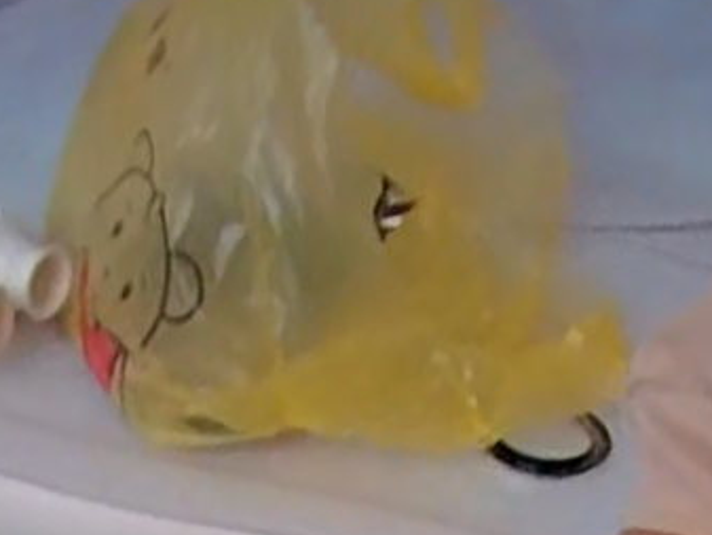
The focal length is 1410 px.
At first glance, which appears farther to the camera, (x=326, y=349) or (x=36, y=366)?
(x=36, y=366)

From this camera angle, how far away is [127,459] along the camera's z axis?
0.65 meters

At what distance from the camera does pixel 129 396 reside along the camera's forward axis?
66.0cm

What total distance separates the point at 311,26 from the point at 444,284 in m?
0.18

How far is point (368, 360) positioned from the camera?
0.62m

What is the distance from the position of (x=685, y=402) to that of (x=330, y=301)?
24.3 centimetres

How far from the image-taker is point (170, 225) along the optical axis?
0.61m

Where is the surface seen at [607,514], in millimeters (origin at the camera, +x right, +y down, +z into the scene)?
(111, 109, 631)

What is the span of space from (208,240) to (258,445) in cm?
10.0

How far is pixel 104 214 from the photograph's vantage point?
662mm

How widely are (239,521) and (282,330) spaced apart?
0.288 ft

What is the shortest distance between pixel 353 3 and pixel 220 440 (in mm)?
211

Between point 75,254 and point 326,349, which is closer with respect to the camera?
point 326,349

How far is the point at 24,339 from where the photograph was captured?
0.71 meters

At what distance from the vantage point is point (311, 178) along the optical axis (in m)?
0.61

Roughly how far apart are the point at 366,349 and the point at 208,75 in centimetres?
14.0

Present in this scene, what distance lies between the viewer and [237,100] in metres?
0.60

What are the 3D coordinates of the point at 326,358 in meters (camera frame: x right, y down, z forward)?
(-0.013, 0.039, 0.607)

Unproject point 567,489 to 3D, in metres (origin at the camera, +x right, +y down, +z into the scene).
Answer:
(0.095, 0.100, 0.641)

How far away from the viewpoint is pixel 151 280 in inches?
24.18
